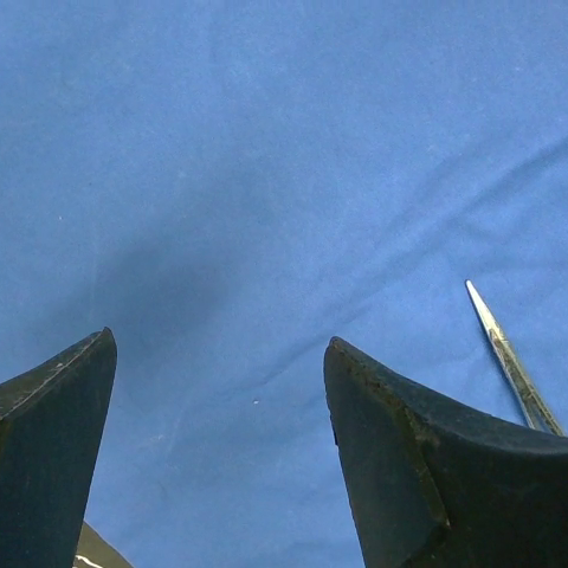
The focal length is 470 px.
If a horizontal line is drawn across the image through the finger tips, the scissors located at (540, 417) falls below it.
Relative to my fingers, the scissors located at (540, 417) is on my right.
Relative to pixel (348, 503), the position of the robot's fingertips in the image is higher.
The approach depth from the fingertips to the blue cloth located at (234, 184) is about 9 centimeters.
